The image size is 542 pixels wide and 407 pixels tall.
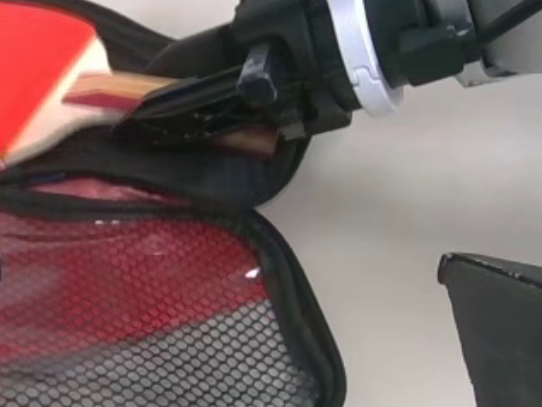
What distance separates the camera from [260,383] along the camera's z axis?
213 millimetres

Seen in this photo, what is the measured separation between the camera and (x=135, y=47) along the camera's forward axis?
0.340 m

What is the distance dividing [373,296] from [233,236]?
5.6 centimetres

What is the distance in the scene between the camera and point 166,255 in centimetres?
24.8

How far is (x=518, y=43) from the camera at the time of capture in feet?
0.774

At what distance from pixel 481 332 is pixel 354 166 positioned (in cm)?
20.6

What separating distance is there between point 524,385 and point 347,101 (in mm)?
171

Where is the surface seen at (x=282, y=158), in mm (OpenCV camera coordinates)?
(4, -19, 285)

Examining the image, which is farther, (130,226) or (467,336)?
(130,226)

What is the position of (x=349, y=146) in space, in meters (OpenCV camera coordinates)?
(0.034, -0.025, 0.312)

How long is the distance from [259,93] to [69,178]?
0.086 metres

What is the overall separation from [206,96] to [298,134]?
0.039 meters

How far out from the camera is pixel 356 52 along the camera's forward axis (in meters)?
0.234

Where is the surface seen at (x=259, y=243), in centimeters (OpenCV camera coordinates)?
(-0.5, 1.5, 25.5)

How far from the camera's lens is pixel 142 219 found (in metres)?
0.256

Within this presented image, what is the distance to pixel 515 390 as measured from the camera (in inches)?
3.49

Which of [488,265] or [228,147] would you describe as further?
[228,147]

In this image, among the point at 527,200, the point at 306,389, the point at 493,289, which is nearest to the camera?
the point at 493,289

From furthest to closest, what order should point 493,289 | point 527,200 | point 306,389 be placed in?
1. point 527,200
2. point 306,389
3. point 493,289

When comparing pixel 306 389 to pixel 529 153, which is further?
pixel 529 153

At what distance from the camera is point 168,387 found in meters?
0.204

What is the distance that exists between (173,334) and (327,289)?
0.199ft

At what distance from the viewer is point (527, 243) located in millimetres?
277
